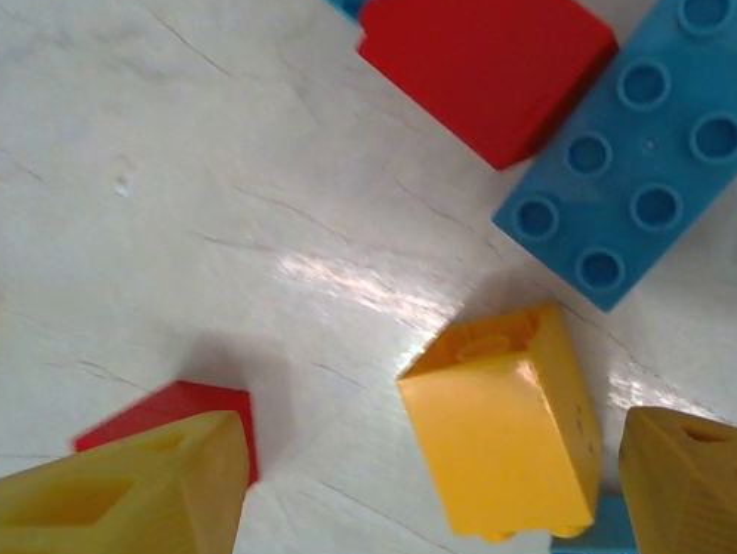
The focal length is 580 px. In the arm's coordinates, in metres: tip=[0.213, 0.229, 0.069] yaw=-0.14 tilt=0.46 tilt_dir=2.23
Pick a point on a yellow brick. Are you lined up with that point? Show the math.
Yellow brick: at (499, 409)
Going straight down, the gripper lands at: (476, 375)
Gap right in the image ≈ 0.004 m
Gap up in the image ≈ -0.007 m
Image right, in the arm's axes = (cos(yaw), sin(yaw)) = (cos(-0.14), sin(-0.14)) = (0.990, -0.140)
Image up, in the arm's axes = (-sin(yaw), cos(yaw)) = (0.140, 0.990)
Move = gap right × image right + gap up × image up = 0.004 × (0.990, -0.140) + (-0.007) × (0.140, 0.990) = (0.003, -0.007) m
New position = tip + move = (0.213, 0.229) + (0.003, -0.007) = (0.216, 0.222) m
Length of the move = √(0.003² + (-0.007)²) = 0.008 m
Lined up (within 0.02 m)? 0.008 < 0.02, so yes
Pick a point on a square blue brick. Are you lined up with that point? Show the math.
Square blue brick: at (719, 64)
Going straight down, the gripper lands at: (476, 375)
Gap right in the image ≈ 0.042 m
Gap up in the image ≈ 0.060 m
Image right, in the arm's axes = (cos(yaw), sin(yaw)) = (cos(-0.14), sin(-0.14)) = (0.990, -0.140)
Image up, in the arm's axes = (-sin(yaw), cos(yaw)) = (0.140, 0.990)
Move = gap right × image right + gap up × image up = 0.042 × (0.990, -0.140) + 0.060 × (0.140, 0.990) = (0.050, 0.054) m
New position = tip + move = (0.213, 0.229) + (0.050, 0.054) = (0.263, 0.283) m
Length of the move = √(0.050² + 0.054²) = 0.074 m
Lined up (within 0.02 m)? 0.074 ≥ 0.02, so no
